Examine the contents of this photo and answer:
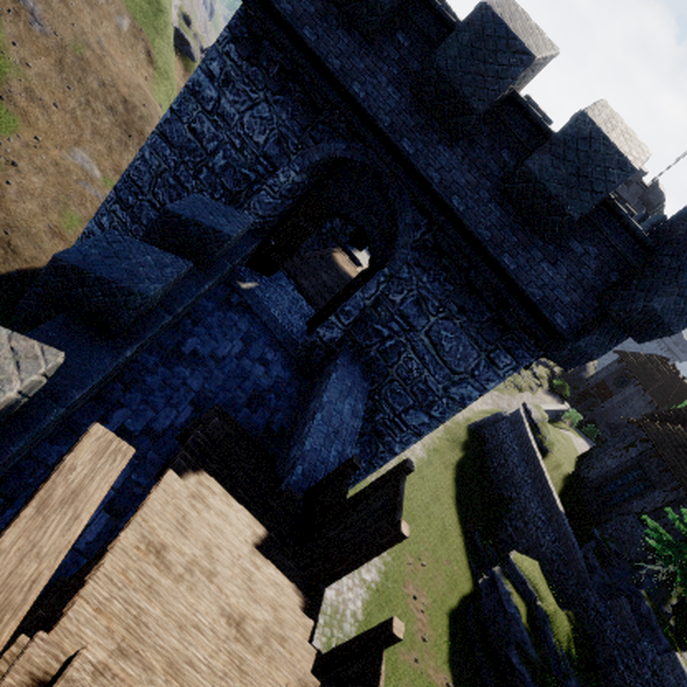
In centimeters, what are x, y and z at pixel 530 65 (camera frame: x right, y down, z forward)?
(315, -468, 875)

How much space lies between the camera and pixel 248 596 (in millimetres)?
4109

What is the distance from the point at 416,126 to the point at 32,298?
23.8 feet

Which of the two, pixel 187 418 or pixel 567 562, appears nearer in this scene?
pixel 187 418

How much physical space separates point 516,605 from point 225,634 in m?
26.5

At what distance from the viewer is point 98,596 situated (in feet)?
9.10

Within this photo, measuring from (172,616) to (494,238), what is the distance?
8.73 m

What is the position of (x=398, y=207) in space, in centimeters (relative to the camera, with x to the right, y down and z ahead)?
(116, -286, 1097)

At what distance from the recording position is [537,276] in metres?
9.99

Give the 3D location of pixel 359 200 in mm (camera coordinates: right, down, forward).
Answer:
(383, -3415, 12503)

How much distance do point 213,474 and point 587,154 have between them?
775 centimetres

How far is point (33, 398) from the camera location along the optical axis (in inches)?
230

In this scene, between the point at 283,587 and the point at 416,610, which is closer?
the point at 283,587

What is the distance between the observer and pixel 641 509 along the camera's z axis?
1304 inches

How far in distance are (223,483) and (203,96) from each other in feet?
31.4

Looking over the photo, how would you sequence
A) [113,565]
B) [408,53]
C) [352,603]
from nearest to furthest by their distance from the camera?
[113,565] → [408,53] → [352,603]

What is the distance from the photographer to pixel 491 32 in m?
8.78

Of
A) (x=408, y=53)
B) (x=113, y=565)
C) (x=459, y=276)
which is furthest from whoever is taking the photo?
(x=459, y=276)

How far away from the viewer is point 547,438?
1554 inches

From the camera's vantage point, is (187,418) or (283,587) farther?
(187,418)

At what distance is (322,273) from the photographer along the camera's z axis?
1660 centimetres

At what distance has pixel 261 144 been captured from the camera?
11763 mm

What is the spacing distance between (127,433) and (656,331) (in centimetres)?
925
